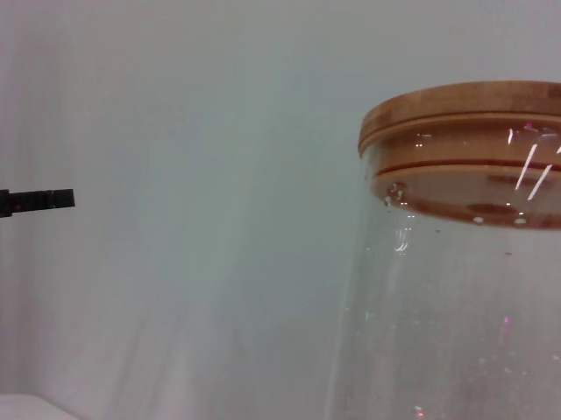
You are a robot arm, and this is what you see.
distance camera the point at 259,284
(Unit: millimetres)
370 mm.
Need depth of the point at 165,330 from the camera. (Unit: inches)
14.9 in.
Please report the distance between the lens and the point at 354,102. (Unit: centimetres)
37.5 cm.
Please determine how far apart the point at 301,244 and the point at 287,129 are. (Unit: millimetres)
84 mm.
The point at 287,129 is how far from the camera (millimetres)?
380 mm.
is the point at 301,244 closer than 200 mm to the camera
Nope.
